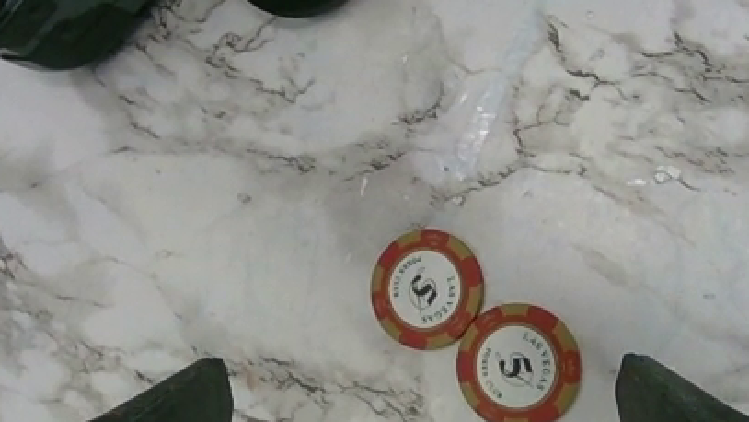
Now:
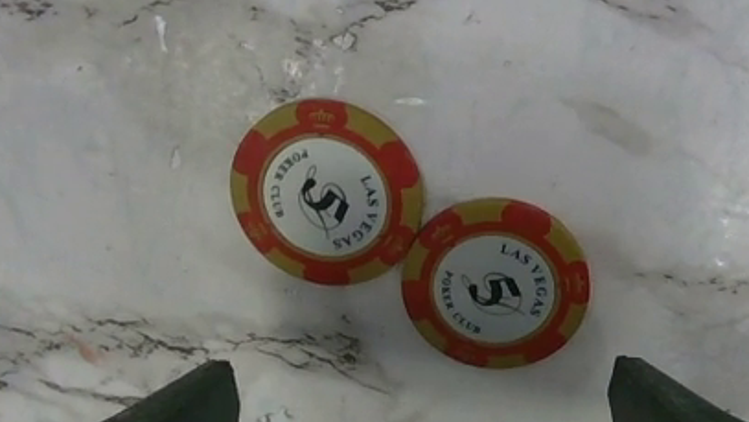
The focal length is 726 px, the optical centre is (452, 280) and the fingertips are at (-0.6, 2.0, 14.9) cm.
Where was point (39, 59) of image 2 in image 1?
[297, 194]
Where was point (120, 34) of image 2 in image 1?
[342, 185]
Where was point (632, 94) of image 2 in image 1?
[615, 246]
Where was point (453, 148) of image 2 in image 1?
[506, 267]
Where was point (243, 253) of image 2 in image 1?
[367, 321]
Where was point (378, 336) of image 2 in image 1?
[435, 395]
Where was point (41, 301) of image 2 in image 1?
[239, 339]
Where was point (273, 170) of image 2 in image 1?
[399, 267]
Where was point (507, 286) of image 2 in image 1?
[524, 364]
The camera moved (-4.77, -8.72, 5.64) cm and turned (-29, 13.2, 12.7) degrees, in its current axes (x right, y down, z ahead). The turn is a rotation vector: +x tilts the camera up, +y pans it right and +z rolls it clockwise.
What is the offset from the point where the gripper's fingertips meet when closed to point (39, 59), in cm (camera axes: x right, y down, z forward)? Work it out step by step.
Same point in image 1: (297, 194)
Lens distortion: small
Without the rotation = (297, 194) rotated by (29, -13.2, -12.7) degrees = (-21, -196)
Parallax in y = -196 - 59 = -255 px
Pixels from centre = -196 - 280 = -476 px
Depth = (focal length * move down - pixels from centre * move ahead) / parallax = (726 * (-8.72) - (-476) * 5.64) / (-255) = (-6330.72 - (-2684.64)) / (-255) = -3646.08 / (-255) = 14.3 cm
Right of the camera = (x - centre x) * depth / focal length = (39 - 452) * 14.3 / 726 = -8.1 cm
Down from the camera = (y - centre y) * depth / focal length = (59 - 280) * 14.3 / 726 = -4.4 cm
Offset = (right, down, depth) - fingertips = (-8.1, -4.4, 14.3) - (-0.6, 2.0, 14.9) = (-7.5, -6.4, -0.6) cm
Between the fingers? no
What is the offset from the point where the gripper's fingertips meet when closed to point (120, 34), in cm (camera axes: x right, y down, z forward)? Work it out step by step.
Same point in image 1: (342, 185)
Lens distortion: small
Without the rotation = (342, 185) rotated by (29, -13.2, -12.7) degrees = (36, -220)
Parallax in y = -220 - 34 = -254 px
Pixels from centre = -220 - 280 = -500 px
Depth = (focal length * move down - pixels from centre * move ahead) / parallax = (726 * (-8.72) - (-500) * 5.64) / (-254) = (-6330.72 - (-2820)) / (-254) = -3510.72 / (-254) = 13.8 cm
Right of the camera = (x - centre x) * depth / focal length = (120 - 452) * 13.8 / 726 = -6.3 cm
Down from the camera = (y - centre y) * depth / focal length = (34 - 280) * 13.8 / 726 = -4.7 cm
Offset = (right, down, depth) - fingertips = (-6.3, -4.7, 13.8) - (-0.6, 2.0, 14.9) = (-5.7, -6.7, -1.1) cm
Between the fingers? no
